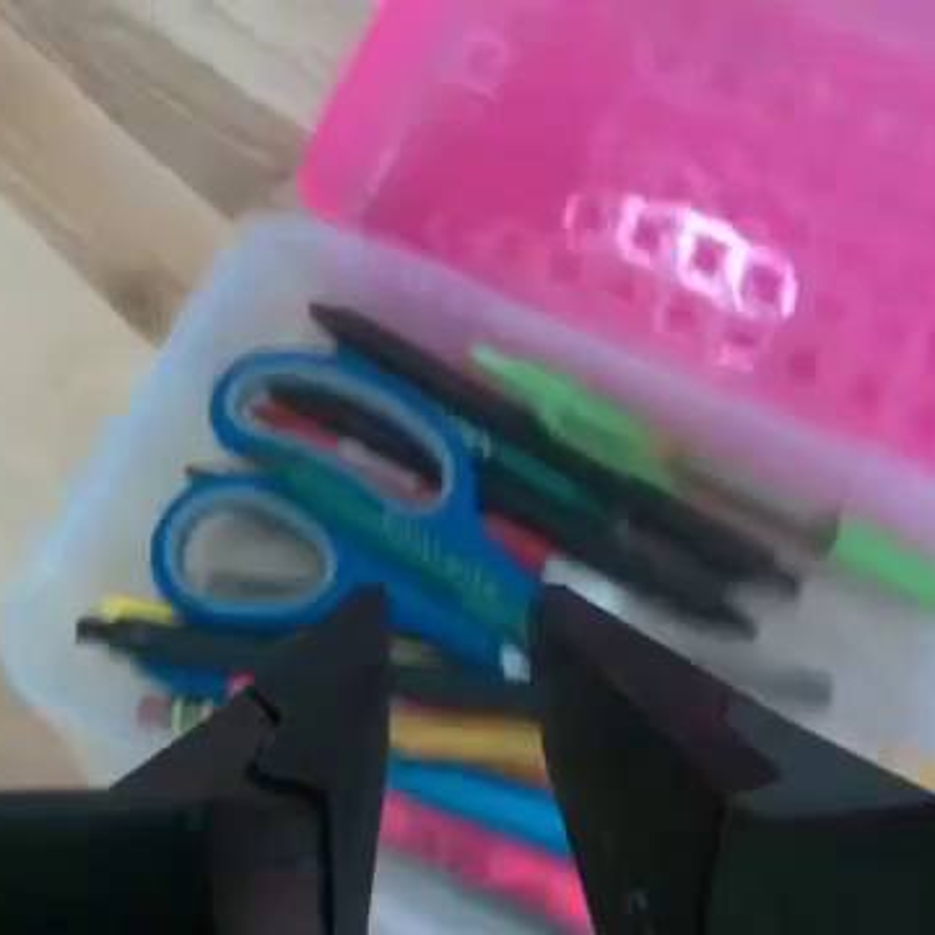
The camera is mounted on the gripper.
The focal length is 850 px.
the green pen at [590, 427] lateral side: right
TCP correction for the dark pen at [406, 362]: left by 0.4 cm, up by 0.4 cm
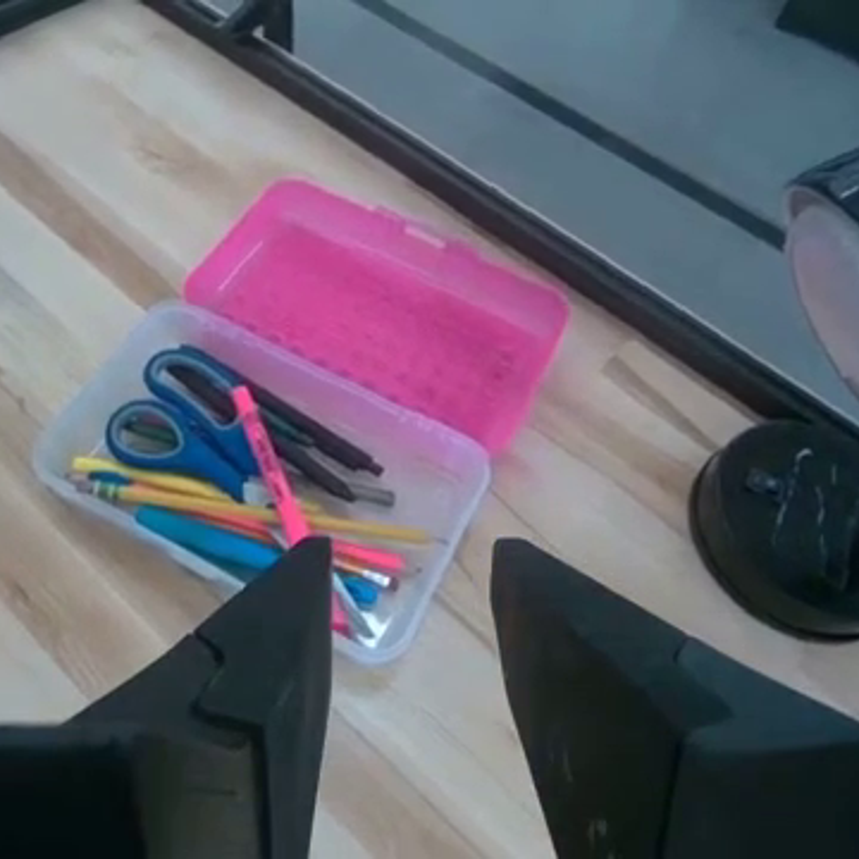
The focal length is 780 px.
the supply box at [270, 511] lateral side: left
